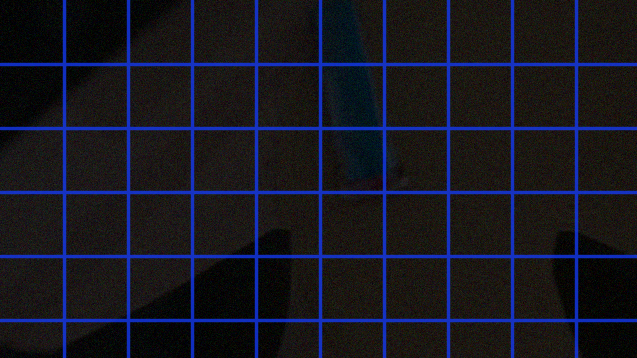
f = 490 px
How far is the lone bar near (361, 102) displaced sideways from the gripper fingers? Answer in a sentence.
Measured sideways from the fingers, the position of the lone bar near (361, 102) is 1.9 cm left.

